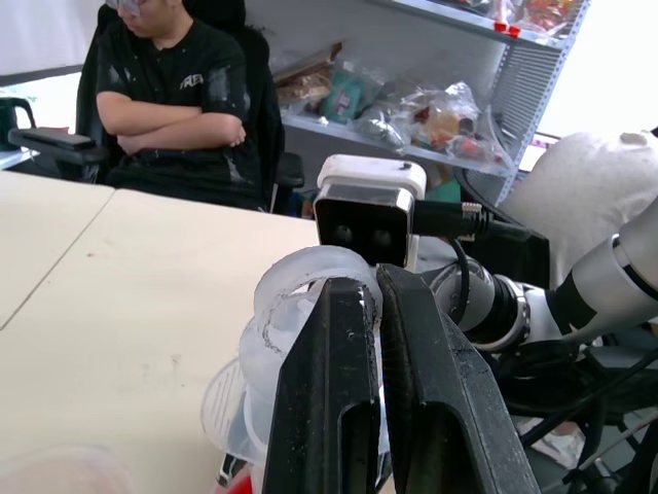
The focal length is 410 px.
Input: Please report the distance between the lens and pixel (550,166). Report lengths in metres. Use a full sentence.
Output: In this image, the depth of pixel (550,166) is roughly 1.036 metres.
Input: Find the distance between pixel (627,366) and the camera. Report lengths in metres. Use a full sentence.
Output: Relative to the camera, pixel (627,366) sits at a depth of 0.317 metres.
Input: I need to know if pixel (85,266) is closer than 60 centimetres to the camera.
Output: yes
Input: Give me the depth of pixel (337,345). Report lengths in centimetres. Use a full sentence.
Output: Relative to the camera, pixel (337,345) sits at a depth of 6.6 centimetres.
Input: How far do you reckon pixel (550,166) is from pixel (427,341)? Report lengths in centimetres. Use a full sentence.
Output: The direct distance between pixel (550,166) and pixel (427,341) works out to 114.2 centimetres.
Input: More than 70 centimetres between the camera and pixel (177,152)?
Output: yes
